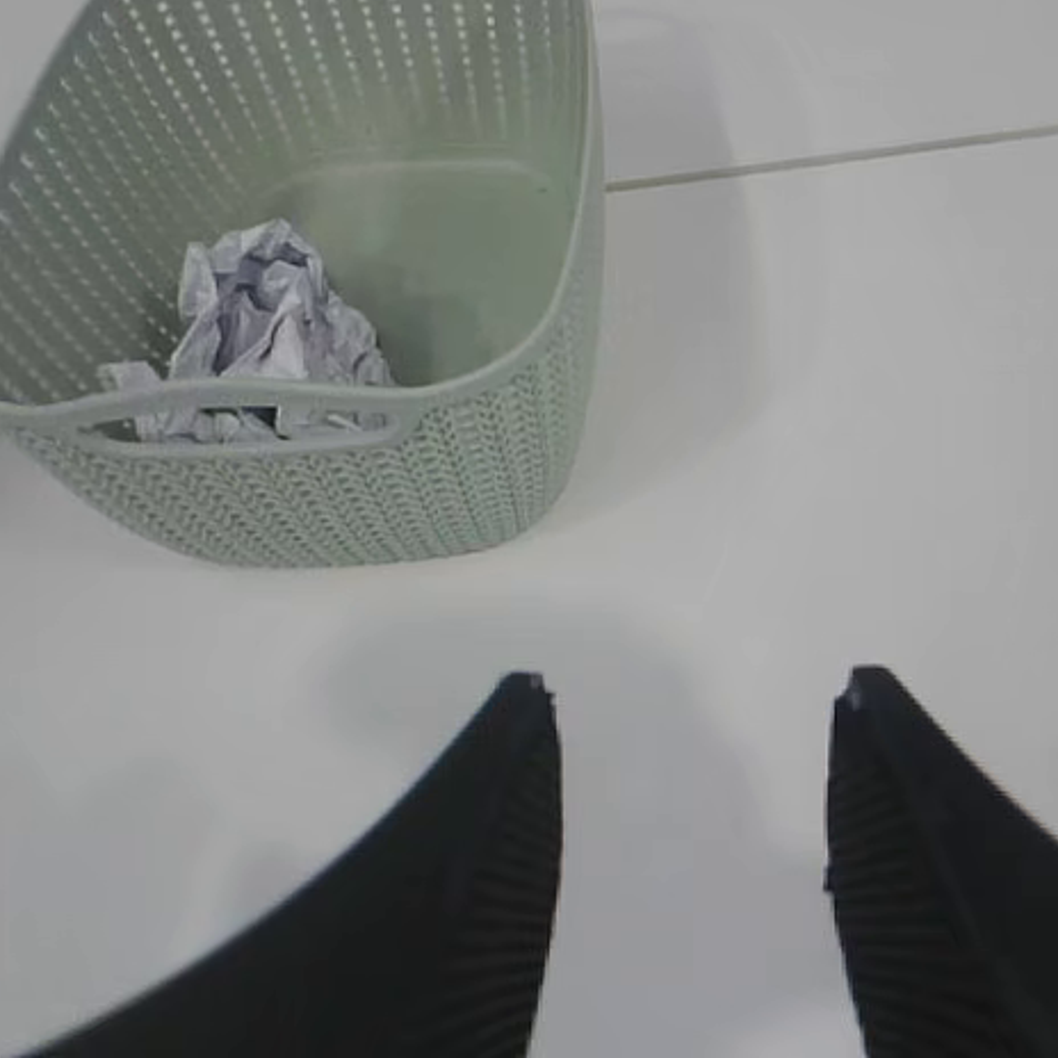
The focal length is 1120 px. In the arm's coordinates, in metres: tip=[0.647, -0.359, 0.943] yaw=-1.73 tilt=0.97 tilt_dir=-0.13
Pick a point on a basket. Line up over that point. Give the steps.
Basket: pixel (420, 454)
Spot straight below the gripper: (708, 944)
Offset right in the image ≈ -0.064 m
Offset up in the image ≈ 0.100 m
Image right, in the arm's axes = (cos(yaw), sin(yaw)) = (cos(-1.73), sin(-1.73)) = (-0.159, -0.987)
Image up, in the arm's axes = (-sin(yaw), cos(yaw)) = (0.987, -0.159)
Move = offset right × image right + offset up × image up = -0.064 × (-0.159, -0.987) + 0.100 × (0.987, -0.159) = (0.109, 0.047) m
Target = tip + move = (0.647, -0.359) + (0.109, 0.047) = (0.756, -0.312) m
Length of the move = √(0.109² + 0.047²) = 0.119 m
Lined up before moving (within 0.02 m)? 0.119 ≥ 0.02, so no
